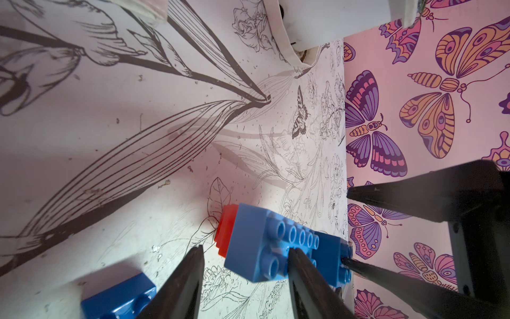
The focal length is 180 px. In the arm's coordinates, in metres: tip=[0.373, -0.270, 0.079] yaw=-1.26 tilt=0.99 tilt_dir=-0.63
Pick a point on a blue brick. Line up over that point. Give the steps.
Blue brick: pixel (123, 300)
Spot straight below the gripper: (246, 257)
Error right in the image ≈ -0.042 m
Error up in the image ≈ -0.021 m
Image right, in the arm's axes = (cos(yaw), sin(yaw)) = (cos(-1.26), sin(-1.26)) = (0.306, -0.952)
Image up, in the arm's axes = (-sin(yaw), cos(yaw)) = (0.952, 0.306)
Move = error right × image right + error up × image up = -0.042 × (0.306, -0.952) + (-0.021) × (0.952, 0.306) = (-0.033, 0.034) m
Target = tip + move = (0.373, -0.270) + (-0.033, 0.034) = (0.340, -0.236) m
Distance to move = √((-0.033)² + 0.034²) = 0.047 m
Lined up before the move (within 0.02 m)? 0.047 ≥ 0.02, so no
